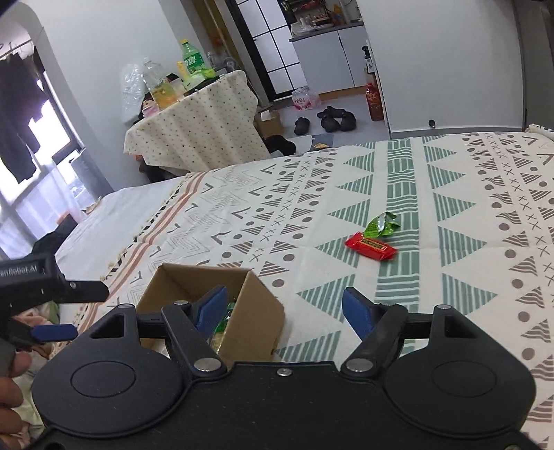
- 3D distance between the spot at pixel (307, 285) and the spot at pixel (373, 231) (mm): 117
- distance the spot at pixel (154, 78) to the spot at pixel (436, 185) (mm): 921
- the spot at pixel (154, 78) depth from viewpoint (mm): 725
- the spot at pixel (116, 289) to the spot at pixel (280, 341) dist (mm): 434
